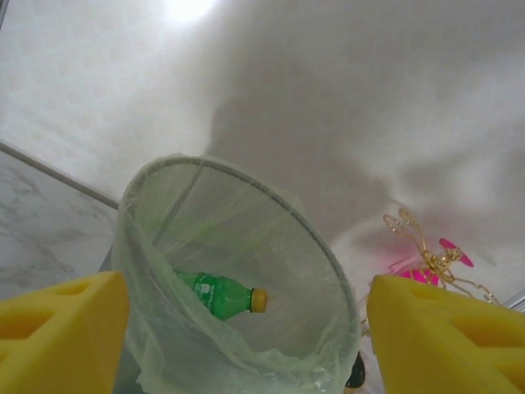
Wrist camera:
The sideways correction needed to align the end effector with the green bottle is 1.2 inches left.
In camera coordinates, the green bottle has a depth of 18.3 inches.
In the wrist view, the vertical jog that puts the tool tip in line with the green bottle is 11.4 inches down.
